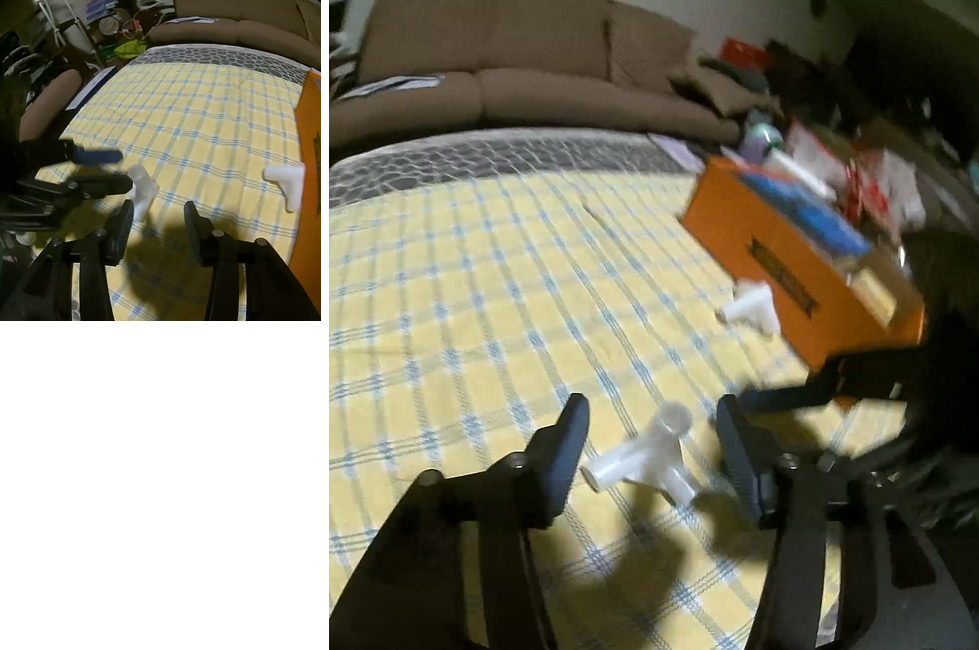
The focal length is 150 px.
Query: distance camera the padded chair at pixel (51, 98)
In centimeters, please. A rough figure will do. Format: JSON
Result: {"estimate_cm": 59}
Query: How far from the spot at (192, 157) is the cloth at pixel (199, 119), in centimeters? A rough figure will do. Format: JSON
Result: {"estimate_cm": 7}
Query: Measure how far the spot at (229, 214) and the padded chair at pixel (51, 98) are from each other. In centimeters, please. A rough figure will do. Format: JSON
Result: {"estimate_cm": 87}
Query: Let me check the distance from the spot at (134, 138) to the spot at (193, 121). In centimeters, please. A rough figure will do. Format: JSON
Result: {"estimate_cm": 9}
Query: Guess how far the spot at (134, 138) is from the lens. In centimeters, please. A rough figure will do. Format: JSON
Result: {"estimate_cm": 23}
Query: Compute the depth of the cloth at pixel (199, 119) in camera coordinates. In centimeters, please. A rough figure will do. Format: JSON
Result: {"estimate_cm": 22}
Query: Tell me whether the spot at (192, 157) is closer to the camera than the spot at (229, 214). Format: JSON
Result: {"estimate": false}
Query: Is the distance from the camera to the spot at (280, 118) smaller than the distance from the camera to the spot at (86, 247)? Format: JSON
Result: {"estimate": false}
